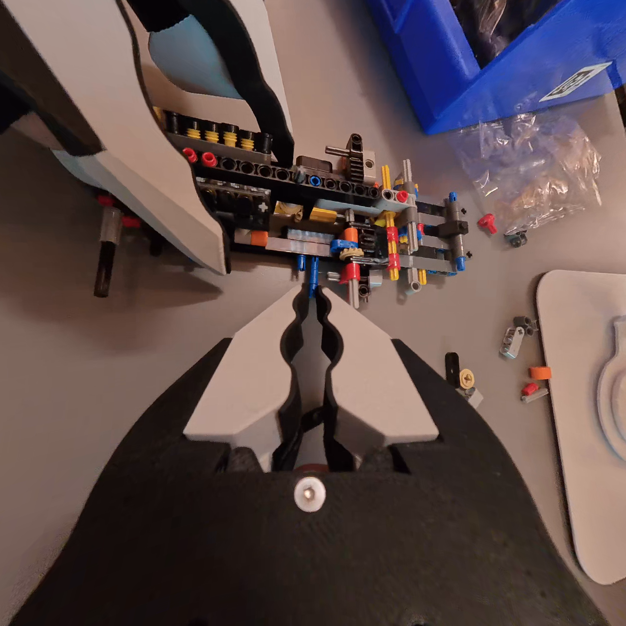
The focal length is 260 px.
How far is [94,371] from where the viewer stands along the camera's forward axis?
0.120 meters

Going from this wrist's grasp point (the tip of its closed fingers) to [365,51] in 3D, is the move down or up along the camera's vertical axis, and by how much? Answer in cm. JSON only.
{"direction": "up", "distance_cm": 17.9}

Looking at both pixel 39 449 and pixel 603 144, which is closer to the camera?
pixel 39 449

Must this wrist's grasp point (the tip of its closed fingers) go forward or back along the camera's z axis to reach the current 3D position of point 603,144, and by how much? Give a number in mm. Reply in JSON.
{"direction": "forward", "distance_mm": 115}

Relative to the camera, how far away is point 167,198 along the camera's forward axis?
3.41 inches

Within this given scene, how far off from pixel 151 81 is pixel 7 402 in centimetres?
17.4

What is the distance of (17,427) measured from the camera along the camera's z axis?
109 mm

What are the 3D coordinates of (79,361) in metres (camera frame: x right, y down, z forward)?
(-0.106, 0.022, 0.119)

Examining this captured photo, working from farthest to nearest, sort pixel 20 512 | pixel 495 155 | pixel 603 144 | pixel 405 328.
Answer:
pixel 603 144, pixel 495 155, pixel 405 328, pixel 20 512

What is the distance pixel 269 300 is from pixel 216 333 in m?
0.033

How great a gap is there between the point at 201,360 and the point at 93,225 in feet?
0.333

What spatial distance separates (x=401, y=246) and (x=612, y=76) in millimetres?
280

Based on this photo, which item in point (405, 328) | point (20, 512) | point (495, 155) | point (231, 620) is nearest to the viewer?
point (231, 620)

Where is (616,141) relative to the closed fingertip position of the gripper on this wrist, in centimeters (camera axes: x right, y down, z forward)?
(31.7, -16.5, 12.3)

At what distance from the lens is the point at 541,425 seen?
0.192 m

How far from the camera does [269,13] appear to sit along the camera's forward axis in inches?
6.86

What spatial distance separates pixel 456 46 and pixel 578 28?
5.7cm

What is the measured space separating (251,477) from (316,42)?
256 millimetres

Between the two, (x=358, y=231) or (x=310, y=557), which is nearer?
(x=310, y=557)

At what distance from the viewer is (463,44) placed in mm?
147

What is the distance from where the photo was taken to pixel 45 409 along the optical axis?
11.3 cm

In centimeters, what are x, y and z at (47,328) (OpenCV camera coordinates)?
(-11.8, 0.7, 11.7)

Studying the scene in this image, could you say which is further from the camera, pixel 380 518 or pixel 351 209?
pixel 351 209

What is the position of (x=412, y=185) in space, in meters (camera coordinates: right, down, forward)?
(0.058, -0.074, 0.152)

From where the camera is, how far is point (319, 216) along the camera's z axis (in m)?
0.142

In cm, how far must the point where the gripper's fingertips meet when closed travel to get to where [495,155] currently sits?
19.4

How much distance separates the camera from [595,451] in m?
0.199
